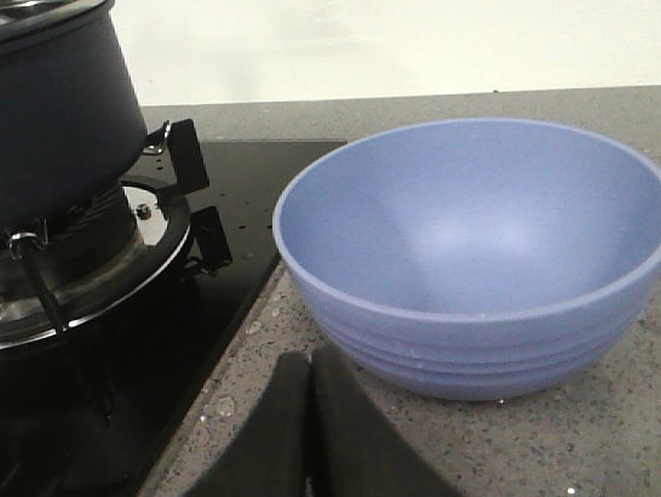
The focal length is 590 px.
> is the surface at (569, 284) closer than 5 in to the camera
No
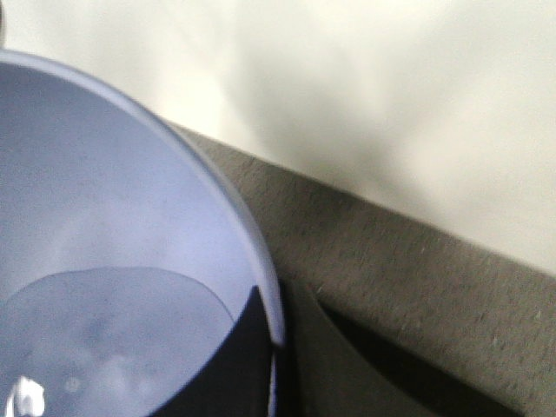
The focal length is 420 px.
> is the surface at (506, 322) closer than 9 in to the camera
No
